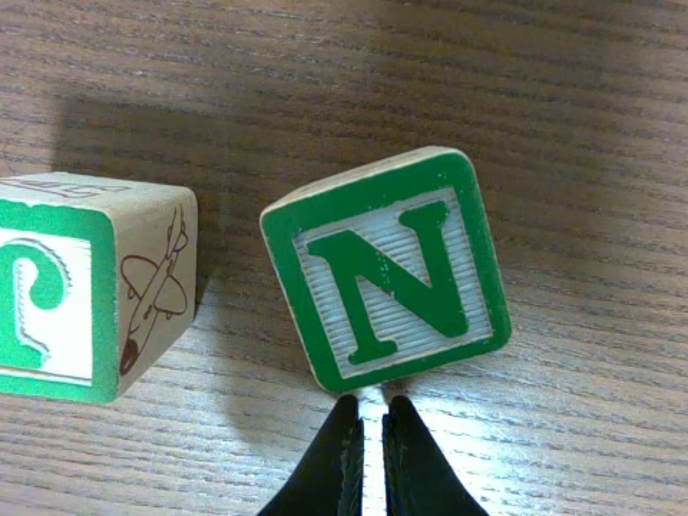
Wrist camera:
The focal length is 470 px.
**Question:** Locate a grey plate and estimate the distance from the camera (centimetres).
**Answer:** No grey plate in view, so I can't say.

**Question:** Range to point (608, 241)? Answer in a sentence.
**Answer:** From the viewpoint of this photo, point (608, 241) is 9.1cm away.

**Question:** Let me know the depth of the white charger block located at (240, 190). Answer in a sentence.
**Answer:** No white charger block in view, so I can't say.

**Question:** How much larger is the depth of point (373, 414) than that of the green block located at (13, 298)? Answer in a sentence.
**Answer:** Relative to the green block located at (13, 298), point (373, 414) is further back by 3.4cm.

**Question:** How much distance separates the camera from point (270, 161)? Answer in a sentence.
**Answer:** Along the camera's viewing axis, point (270, 161) is 9.3cm out.

